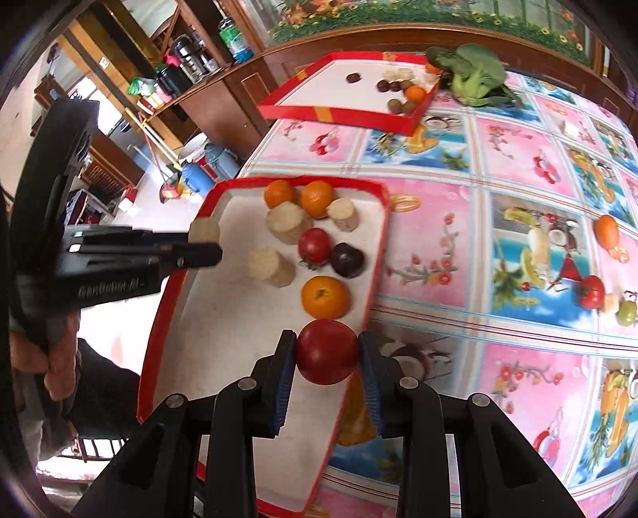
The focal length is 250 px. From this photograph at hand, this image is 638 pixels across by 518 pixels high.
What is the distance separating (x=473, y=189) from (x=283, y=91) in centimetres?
37.4

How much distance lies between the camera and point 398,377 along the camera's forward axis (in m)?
0.083

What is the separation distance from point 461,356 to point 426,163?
201 mm

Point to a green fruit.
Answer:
[626, 313]

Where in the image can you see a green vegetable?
(473,78)

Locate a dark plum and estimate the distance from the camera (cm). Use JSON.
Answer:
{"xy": [347, 260], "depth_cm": 19.2}

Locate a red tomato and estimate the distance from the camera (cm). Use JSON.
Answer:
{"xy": [327, 352], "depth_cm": 10.7}

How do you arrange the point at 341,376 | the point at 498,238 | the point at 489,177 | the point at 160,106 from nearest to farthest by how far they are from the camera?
the point at 341,376 → the point at 498,238 → the point at 489,177 → the point at 160,106

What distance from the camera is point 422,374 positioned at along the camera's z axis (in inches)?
6.42

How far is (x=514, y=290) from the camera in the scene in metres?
0.161

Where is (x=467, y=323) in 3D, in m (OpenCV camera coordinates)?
(0.111, 0.039, 0.166)

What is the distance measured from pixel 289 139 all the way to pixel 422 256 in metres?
0.252

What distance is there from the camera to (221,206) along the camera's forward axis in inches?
10.91

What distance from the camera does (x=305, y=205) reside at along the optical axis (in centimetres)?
21.8

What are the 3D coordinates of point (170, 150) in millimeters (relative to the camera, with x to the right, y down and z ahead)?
(-1275, -1021, 1529)

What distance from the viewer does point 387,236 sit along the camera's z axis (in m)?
0.217

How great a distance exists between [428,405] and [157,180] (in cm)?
316.2

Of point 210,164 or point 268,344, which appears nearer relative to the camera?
point 268,344

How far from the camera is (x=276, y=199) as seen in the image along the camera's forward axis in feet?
0.738

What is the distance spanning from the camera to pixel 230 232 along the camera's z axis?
0.865 ft

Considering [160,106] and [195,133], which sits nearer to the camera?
[160,106]
